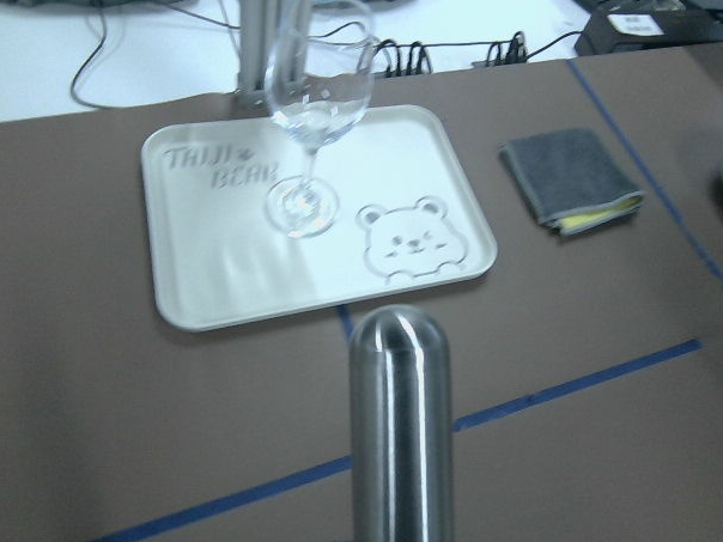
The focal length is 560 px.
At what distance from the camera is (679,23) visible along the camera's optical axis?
871 millimetres

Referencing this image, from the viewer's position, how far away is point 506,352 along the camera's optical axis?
0.483 meters

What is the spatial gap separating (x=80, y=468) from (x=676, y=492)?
450 mm

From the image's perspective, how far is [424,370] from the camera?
4.20 inches

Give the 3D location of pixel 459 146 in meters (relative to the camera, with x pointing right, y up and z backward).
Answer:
(0.106, 0.136, -0.609)

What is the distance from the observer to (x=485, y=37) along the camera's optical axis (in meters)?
0.894

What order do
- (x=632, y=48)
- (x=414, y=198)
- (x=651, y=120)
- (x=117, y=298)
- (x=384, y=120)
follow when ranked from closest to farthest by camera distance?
(x=117, y=298) → (x=414, y=198) → (x=384, y=120) → (x=651, y=120) → (x=632, y=48)

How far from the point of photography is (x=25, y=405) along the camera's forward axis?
15.58 inches

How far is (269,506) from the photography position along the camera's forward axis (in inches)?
15.22

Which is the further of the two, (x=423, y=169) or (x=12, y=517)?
(x=423, y=169)

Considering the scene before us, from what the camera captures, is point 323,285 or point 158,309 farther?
point 323,285

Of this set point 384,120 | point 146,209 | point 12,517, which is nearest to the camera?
point 12,517

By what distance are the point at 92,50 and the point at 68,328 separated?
18.84 inches

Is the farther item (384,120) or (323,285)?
(384,120)

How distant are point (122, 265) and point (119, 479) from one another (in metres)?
0.175

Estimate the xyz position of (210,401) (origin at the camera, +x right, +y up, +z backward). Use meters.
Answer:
(-0.114, -0.098, -0.419)

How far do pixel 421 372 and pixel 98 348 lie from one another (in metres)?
0.386

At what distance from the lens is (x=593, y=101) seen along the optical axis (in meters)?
0.688

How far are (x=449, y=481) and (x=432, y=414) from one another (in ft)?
0.045

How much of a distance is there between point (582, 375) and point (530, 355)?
0.047 m

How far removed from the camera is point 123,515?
36.9cm

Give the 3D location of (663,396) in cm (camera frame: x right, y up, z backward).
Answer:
(26.5, -11.0, -48.5)

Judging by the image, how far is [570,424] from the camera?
0.456 metres
